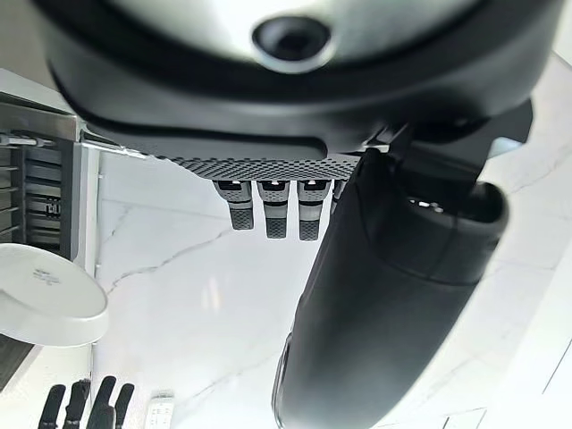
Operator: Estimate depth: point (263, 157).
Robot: Close to 3 inches.
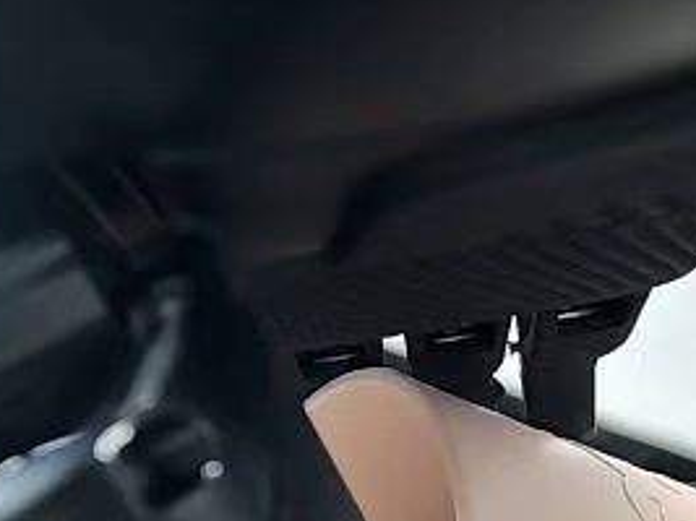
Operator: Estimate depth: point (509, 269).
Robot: Close to 3 inches.
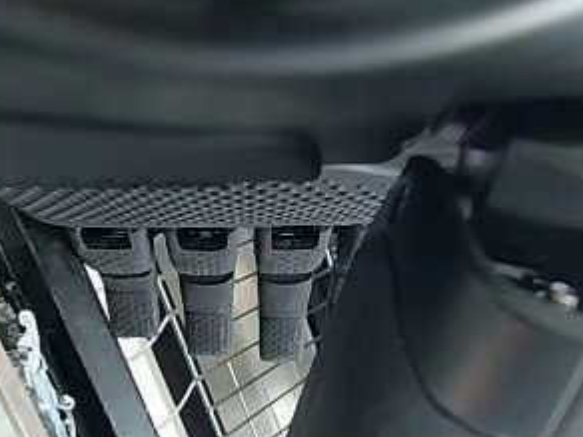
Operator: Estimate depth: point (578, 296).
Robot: Close to 2 inches.
